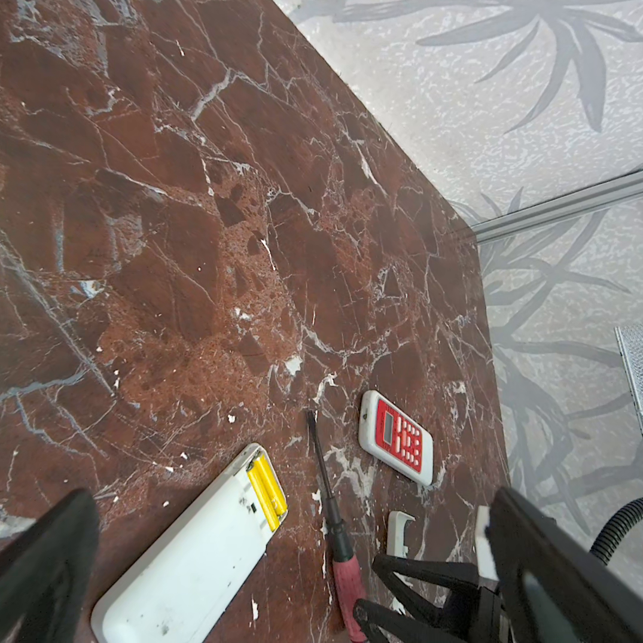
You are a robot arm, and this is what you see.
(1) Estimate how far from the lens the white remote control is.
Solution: about 0.404 metres
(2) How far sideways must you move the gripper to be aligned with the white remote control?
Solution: right by 0.103 metres
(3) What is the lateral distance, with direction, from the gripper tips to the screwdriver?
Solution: right by 0.043 metres
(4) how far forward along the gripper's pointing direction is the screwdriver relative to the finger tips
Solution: about 0.127 metres
